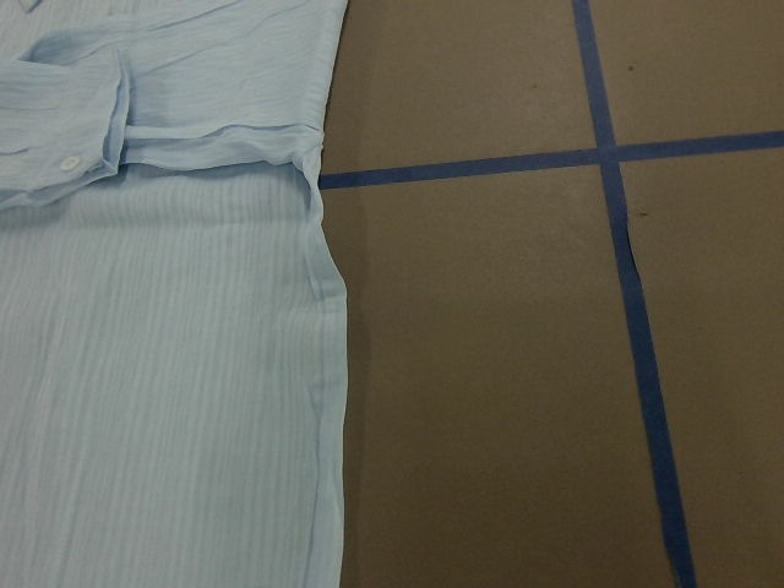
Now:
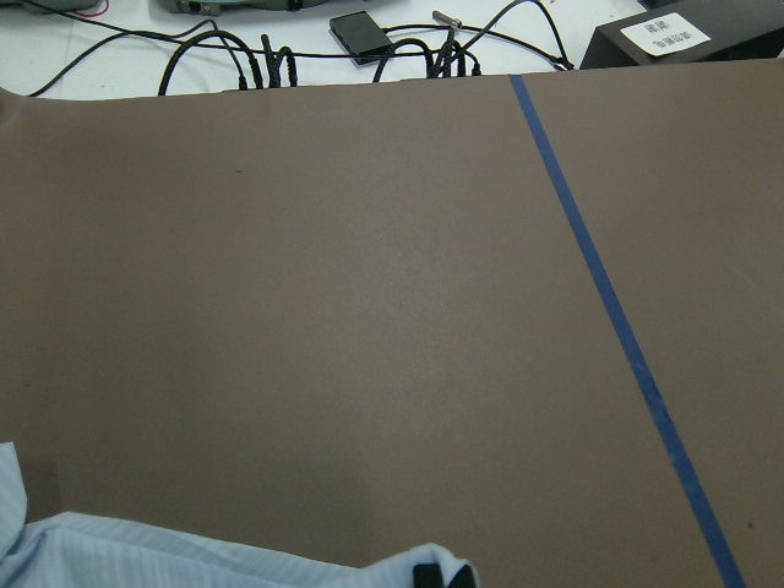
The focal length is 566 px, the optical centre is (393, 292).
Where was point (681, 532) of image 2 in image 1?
[566, 70]
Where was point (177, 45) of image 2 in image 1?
out of view
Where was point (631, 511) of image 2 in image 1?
[527, 56]
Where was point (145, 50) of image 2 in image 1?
out of view
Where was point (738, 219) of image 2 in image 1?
out of view
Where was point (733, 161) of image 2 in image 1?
out of view
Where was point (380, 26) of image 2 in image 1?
out of view
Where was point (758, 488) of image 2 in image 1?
[652, 45]
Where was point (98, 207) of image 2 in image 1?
out of view
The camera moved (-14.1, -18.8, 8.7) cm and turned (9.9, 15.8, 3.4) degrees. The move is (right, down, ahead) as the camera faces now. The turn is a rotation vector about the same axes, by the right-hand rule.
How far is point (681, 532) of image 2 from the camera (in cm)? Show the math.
Same point in image 1: (566, 70)
Lens distortion: small
Corrected for the turn = (566, 70) rotated by (-9.9, -15.8, -3.4) degrees = (391, 179)
Shift in y = 179 − 532 = -353 px
Pixels from centre = 179 − 292 = -113 px
Depth = (focal length × move down − pixels from centre × move ahead) ÷ shift = (566 × (-18.8) − (-113) × 8.7) ÷ (-353) = (-10640.8 − (-983.1)) ÷ (-353) = -9657.7 ÷ (-353) = 27.4 cm
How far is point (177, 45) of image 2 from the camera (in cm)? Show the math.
Same point in image 1: out of view, so can't triangulate
Depth ≈ 60.3 cm
